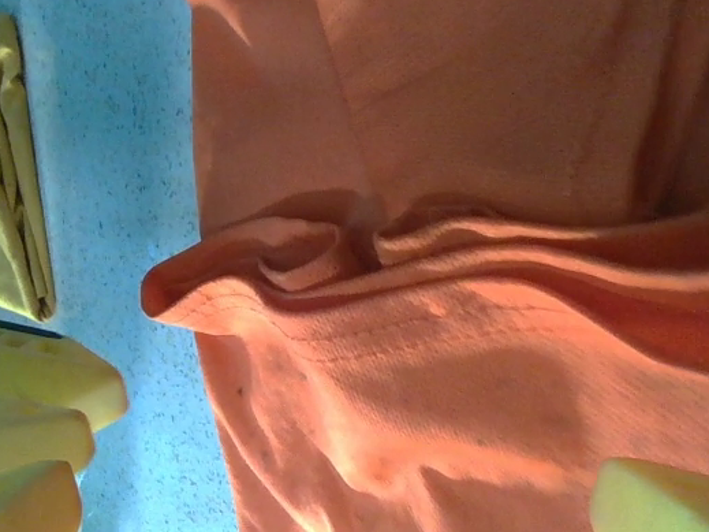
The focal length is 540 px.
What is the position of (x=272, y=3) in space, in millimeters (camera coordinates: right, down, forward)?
(-24, -77, 158)

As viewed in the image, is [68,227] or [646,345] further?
[68,227]

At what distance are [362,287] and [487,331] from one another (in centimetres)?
2.9

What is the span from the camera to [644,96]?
0.318 feet

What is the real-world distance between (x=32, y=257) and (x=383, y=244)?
367 mm

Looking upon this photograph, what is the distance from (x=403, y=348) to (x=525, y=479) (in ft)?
0.146

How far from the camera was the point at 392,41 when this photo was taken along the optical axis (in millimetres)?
132

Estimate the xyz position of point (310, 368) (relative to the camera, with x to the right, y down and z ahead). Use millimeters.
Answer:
(-11, 26, 135)

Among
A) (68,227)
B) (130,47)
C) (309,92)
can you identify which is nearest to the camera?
(309,92)

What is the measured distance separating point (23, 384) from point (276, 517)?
0.352 ft

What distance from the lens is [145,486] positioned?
0.336 m

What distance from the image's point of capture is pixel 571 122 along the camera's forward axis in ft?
0.341

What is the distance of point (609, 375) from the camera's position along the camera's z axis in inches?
4.22

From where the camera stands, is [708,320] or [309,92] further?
[309,92]

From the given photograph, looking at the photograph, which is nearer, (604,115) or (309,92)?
(604,115)

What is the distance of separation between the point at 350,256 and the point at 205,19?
0.113 m

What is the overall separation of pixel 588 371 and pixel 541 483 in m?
0.034

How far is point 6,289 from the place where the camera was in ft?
1.341

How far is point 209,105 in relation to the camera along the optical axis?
0.632 ft

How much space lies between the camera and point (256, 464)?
199 mm

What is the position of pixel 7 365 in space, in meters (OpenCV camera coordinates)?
(-0.111, 0.032, 0.163)

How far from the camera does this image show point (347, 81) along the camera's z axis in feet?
0.474

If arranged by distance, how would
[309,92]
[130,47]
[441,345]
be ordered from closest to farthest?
1. [441,345]
2. [309,92]
3. [130,47]
